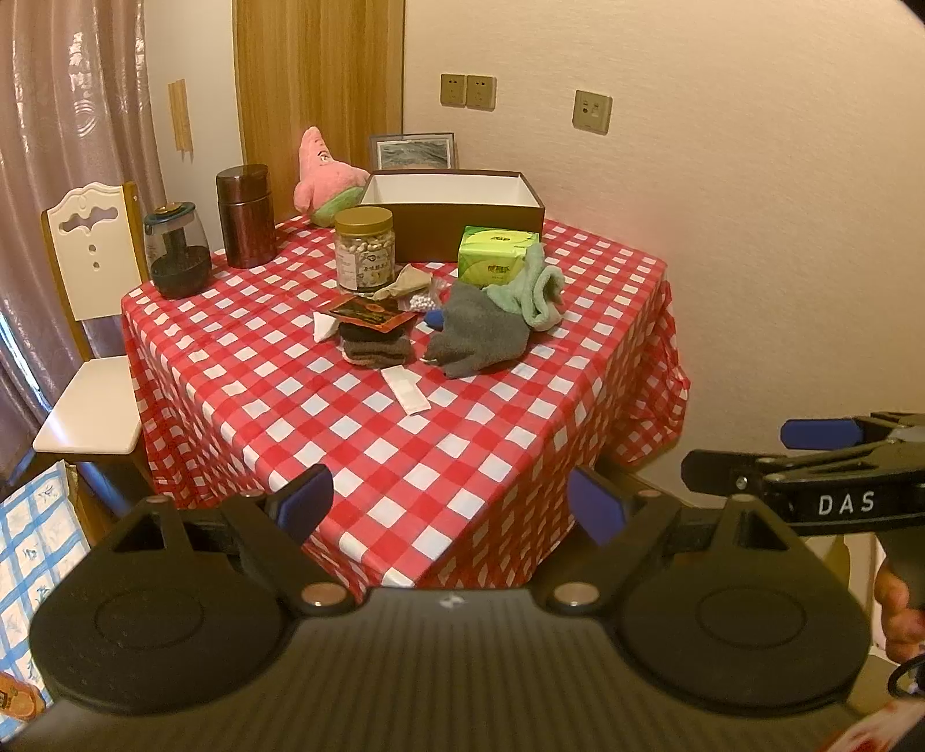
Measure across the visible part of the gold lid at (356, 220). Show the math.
Real span ≈ 9.0 cm
Edge pixels: (334, 222), (392, 219)
Span in the image = √((392 − 334)² + (222 − 219)²) = 58 px
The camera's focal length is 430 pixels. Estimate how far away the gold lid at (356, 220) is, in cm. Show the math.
Distance from the camera = focal length × real span / span in the image = 430 × 9.0 / 58 = 66.7 cm
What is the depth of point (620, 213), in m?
0.883
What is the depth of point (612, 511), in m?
0.101
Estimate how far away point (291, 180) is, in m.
0.927
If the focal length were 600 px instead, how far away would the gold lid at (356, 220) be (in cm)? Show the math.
Distance from the camera = focal length × real span / span in the image = 600 × 9.0 / 58 = 93.1 cm
